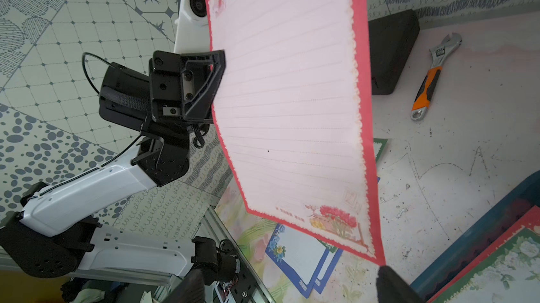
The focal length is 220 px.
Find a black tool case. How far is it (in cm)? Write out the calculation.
Position in the image: (393, 30)
Opposite edges: (393, 14), (396, 82)
Size in pixels = √((396 - 393)² + (82 - 14)²) = 68 px
True size ≈ 16.1 cm
Depth = focal length · true size / size in pixels = 220 · 16.1 / 68 = 52.1 cm
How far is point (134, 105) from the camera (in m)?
0.279
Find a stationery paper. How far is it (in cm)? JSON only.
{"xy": [295, 250], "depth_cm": 50.4}
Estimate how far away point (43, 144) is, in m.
0.544
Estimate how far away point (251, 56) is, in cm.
16.7
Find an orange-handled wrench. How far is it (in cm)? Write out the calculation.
Position in the image: (441, 51)
Opposite edges: (411, 114), (451, 35)
Size in pixels = √((451 - 411)² + (114 - 35)²) = 89 px
True size ≈ 18.3 cm
Depth = focal length · true size / size in pixels = 220 · 18.3 / 89 = 45.2 cm
